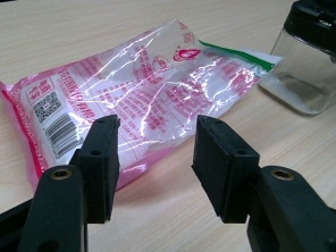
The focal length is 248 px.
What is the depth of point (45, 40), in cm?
32.5
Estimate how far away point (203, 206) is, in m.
0.178
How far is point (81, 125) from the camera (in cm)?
17.3
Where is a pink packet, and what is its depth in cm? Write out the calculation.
Position in the image: (127, 102)
Endpoints: (24, 146), (276, 59)
Size in pixels = sqrt((276 - 24)**2 + (146 - 59)**2) = 267 px
Actual size ~ 21.1 cm
Distance from the camera = focal length * actual size / size in pixels = 248 * 21.1 / 267 = 19.6 cm
